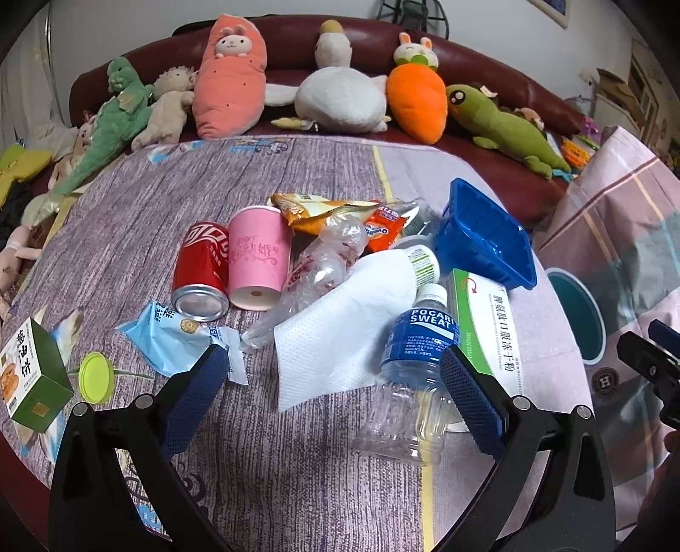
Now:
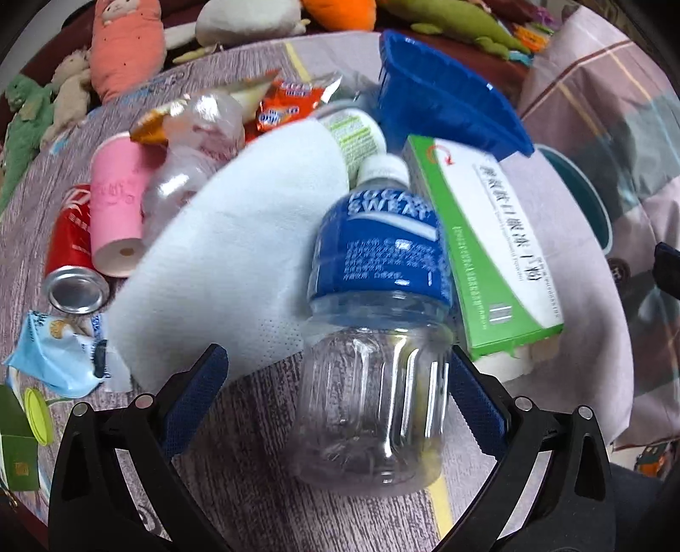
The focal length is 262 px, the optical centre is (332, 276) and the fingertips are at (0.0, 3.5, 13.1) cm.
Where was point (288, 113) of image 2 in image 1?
[380, 231]
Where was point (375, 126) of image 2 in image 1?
[436, 261]
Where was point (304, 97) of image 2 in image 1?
[392, 220]
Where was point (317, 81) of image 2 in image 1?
[399, 205]
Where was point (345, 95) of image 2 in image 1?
[417, 222]
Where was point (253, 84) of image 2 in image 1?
[366, 208]
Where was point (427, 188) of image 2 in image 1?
[456, 306]
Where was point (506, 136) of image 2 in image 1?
[516, 275]
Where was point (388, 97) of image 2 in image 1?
[446, 238]
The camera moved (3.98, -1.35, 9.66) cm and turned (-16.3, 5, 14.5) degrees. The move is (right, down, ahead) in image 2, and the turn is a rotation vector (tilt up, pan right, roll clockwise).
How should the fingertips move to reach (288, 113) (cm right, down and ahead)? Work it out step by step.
Same point in image 1: (380, 231)
Lens distortion: too large to triangulate
Depth ≈ 17.2 cm
Right of the camera ≈ -3.4 cm
Down from the camera ≈ -12.6 cm
From the fingertips = (right, down, depth) - fingertips = (-3.4, -12.6, 17.2) - (0.0, 3.5, 13.1) = (-3.4, -16.1, 4.1) cm
Between the fingers? no
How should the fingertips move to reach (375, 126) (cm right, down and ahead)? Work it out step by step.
Same point in image 1: (436, 261)
Lens distortion: too large to triangulate
Depth ≈ 14.2 cm
Right of the camera ≈ 2.7 cm
Down from the camera ≈ -9.3 cm
From the fingertips = (right, down, depth) - fingertips = (2.7, -9.3, 14.2) - (0.0, 3.5, 13.1) = (2.7, -12.8, 1.1) cm
Between the fingers? no
